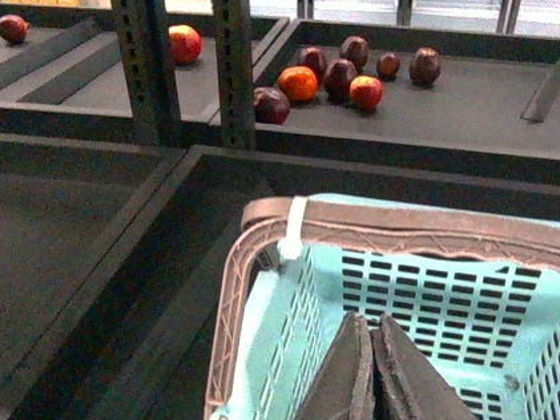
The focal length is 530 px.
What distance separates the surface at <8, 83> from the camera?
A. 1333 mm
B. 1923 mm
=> A
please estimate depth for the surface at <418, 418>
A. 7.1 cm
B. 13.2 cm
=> A
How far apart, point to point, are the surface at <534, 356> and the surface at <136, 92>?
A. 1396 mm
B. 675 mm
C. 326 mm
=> B
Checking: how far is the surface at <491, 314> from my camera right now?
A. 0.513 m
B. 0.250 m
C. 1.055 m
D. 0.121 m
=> A
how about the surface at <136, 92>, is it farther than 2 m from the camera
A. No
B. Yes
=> A
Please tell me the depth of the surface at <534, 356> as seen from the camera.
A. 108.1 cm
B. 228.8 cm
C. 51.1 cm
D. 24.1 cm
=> C
